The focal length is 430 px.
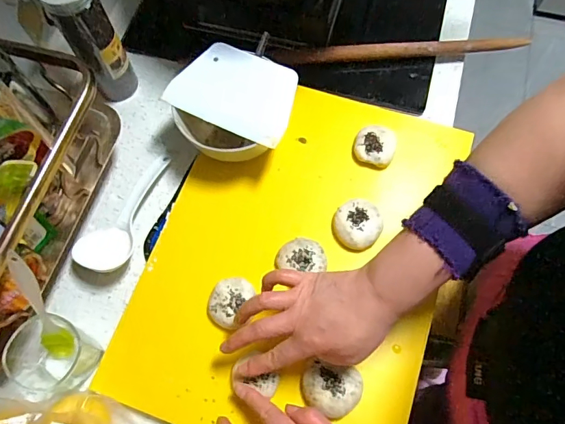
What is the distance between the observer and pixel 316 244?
0.495 m

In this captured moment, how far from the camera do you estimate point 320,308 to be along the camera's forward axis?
39.9 cm

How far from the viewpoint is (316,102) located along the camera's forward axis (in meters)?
0.581

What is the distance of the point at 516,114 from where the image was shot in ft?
1.146

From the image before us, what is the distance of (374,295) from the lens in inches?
15.05

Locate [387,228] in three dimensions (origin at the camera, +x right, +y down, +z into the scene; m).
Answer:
(0.121, 0.019, 0.506)

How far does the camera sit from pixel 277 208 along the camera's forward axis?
20.90 inches

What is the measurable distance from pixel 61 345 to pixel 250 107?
33.6cm

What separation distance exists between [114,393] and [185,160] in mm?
295

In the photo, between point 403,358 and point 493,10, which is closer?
point 403,358

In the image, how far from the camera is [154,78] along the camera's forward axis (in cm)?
62.2

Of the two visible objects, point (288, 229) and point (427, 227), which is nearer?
point (427, 227)

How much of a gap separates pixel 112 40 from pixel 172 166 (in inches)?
6.64

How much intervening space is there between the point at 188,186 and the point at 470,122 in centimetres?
126.5

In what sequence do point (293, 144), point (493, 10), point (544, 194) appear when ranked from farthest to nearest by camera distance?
1. point (493, 10)
2. point (293, 144)
3. point (544, 194)

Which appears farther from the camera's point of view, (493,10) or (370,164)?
(493,10)

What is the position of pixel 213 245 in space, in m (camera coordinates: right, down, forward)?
(-0.083, 0.040, 0.513)

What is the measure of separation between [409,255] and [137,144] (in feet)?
1.292

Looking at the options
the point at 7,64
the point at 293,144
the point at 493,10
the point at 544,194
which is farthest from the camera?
the point at 493,10

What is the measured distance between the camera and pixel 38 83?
547mm

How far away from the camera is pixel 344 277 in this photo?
0.414 metres

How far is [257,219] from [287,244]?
0.169 ft

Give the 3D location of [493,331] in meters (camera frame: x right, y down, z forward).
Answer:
(0.203, 0.115, 0.422)
